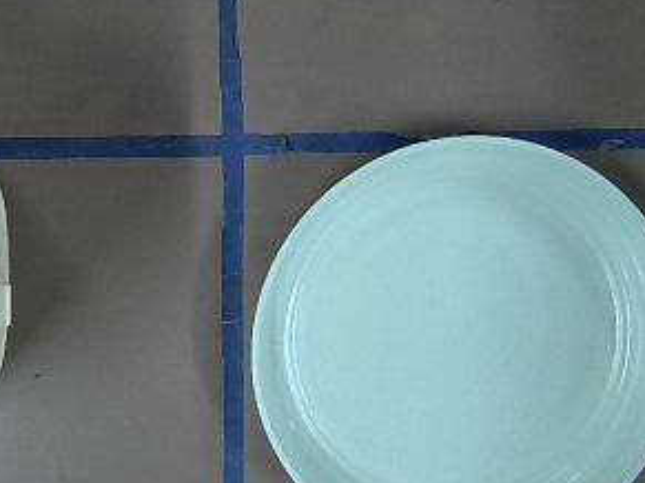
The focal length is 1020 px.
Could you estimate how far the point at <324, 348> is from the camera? about 19.4 inches
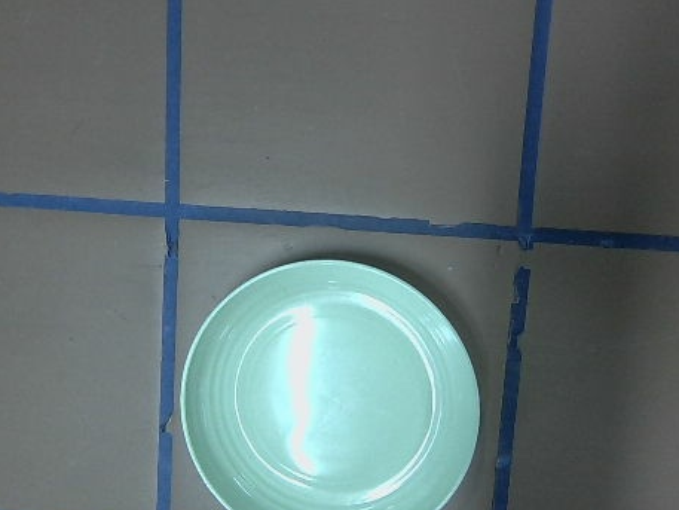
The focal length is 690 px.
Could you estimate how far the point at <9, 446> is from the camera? about 20.4 inches
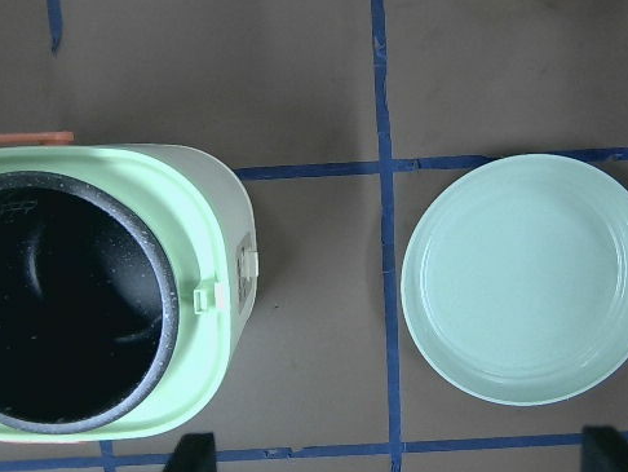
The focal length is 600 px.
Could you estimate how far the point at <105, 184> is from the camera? about 11.7 inches
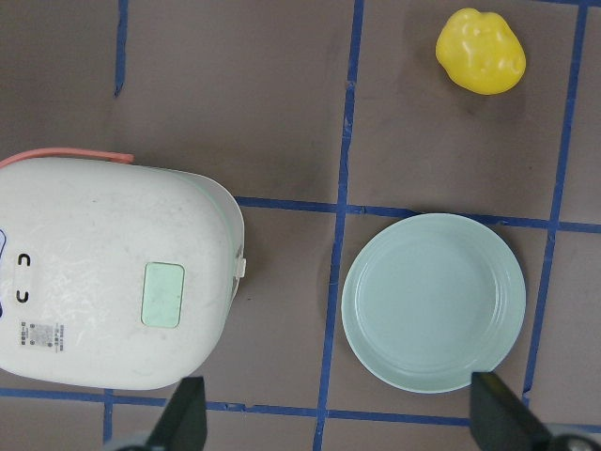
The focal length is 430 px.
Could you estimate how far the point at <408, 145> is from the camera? about 18.6 inches
